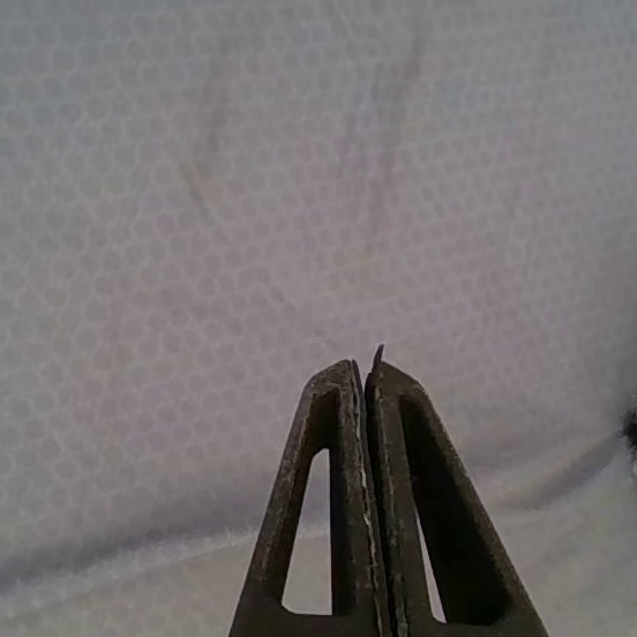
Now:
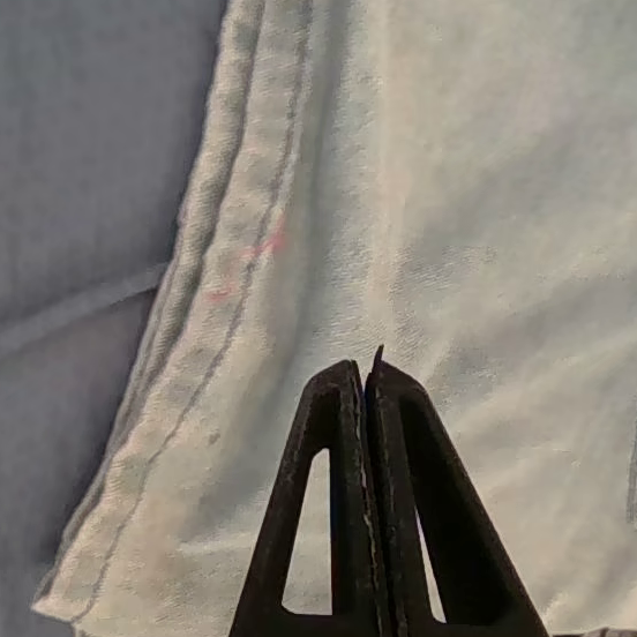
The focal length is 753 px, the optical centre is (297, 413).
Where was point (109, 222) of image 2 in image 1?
[173, 473]
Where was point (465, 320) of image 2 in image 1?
hidden
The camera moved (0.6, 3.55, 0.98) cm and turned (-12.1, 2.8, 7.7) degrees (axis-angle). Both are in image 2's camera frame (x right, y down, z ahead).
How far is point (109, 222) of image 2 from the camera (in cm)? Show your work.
Same point in image 1: (173, 473)
Lens distortion: small
Corrected for the turn = (173, 473) rotated by (12.1, -2.8, -7.7) degrees = (133, 332)
Disparity in y = 332 − 222 = 110 px
Pixels from centre = 332 − 413 = -81 px
Depth = (focal length × move down − pixels from centre × move ahead) ÷ disparity = (753 × 3.55 − (-81) × 0.98) ÷ 110 = (2673.15 − (-79.38)) ÷ 110 = 2752.53 ÷ 110 = 25.0 cm
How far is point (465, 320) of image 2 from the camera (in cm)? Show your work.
Same point in image 1: hidden, so can't triangulate
Depth ≈ 29.5 cm
